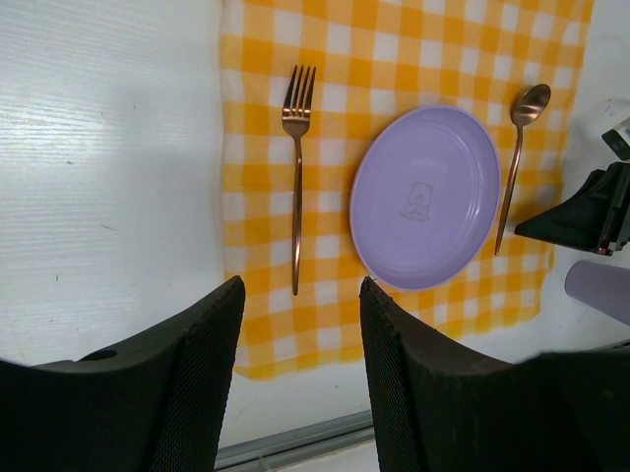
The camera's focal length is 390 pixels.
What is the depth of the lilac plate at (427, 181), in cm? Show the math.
Real size ≈ 19.5 cm
Edge pixels: (384, 280), (467, 113)
Apparent size = √((467 − 384)² + (280 − 113)²) = 186 px
Depth = focal length × real size ÷ apparent size = 390 × 19.5 ÷ 186 = 40.9 cm
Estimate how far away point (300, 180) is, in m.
0.360
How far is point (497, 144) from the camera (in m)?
0.457
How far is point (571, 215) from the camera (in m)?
0.435
